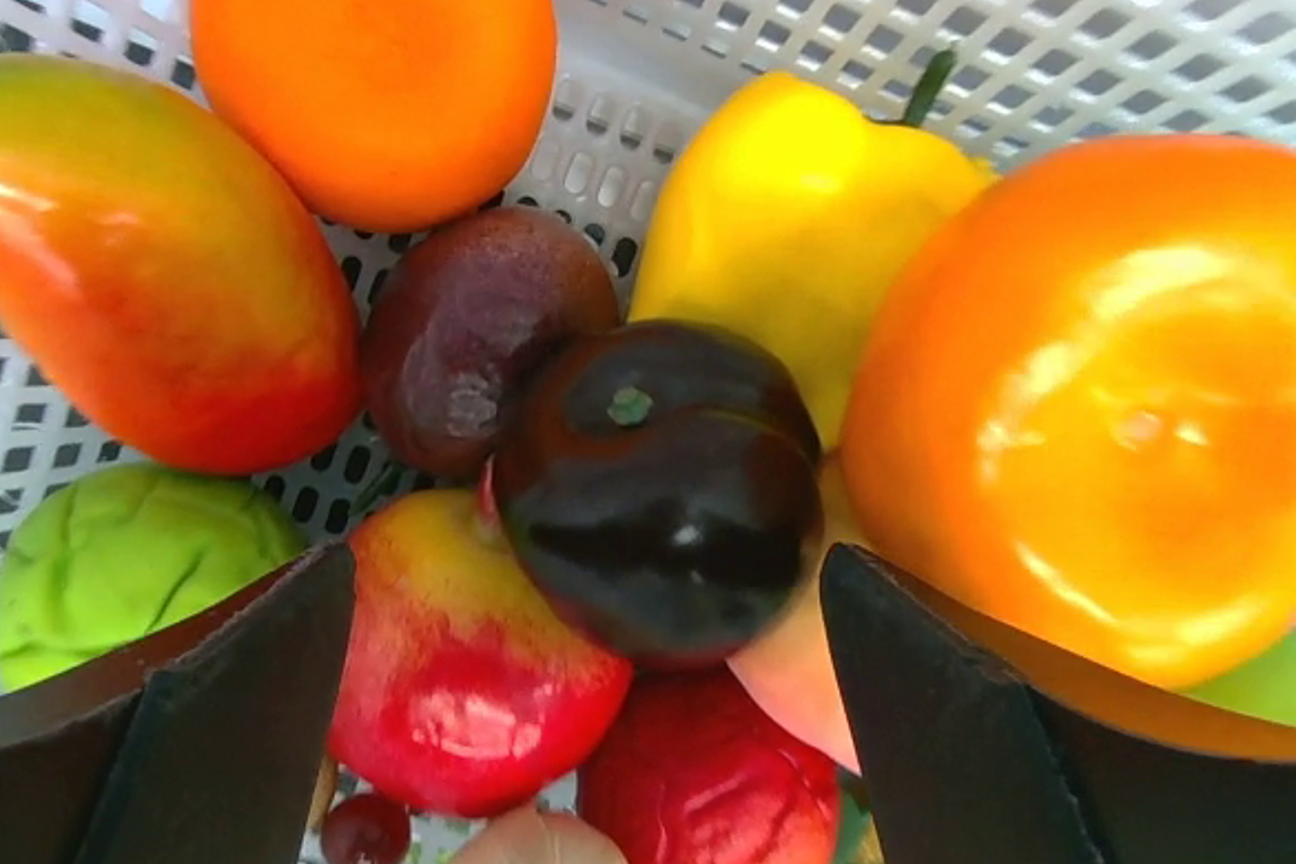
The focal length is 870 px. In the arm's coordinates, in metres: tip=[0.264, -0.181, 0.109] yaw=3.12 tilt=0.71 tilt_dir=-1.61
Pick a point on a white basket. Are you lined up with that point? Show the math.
White basket: pixel (1097, 23)
Going straight down, the gripper lands at: (585, 567)
Offset right in the image ~ 0.096 m
Offset up in the image ~ 0.096 m
Image right, in the arm's axes = (cos(yaw), sin(yaw)) = (cos(3.12), sin(3.12)) = (-1.000, 0.022)
Image up, in the arm's axes = (-sin(yaw), cos(yaw)) = (-0.022, -1.000)
Move = offset right * image right + offset up * image up = 0.096 * (-1.000, 0.022) + 0.096 * (-0.022, -1.000) = (-0.098, -0.094) m
Goal = tip + move = (0.264, -0.181) + (-0.098, -0.094) = (0.166, -0.275) m
Distance to move = sqrt((-0.098)**2 + (-0.094)**2) = 0.136 m
Lined up (within 0.02 m)? 0.136 >= 0.02, so no
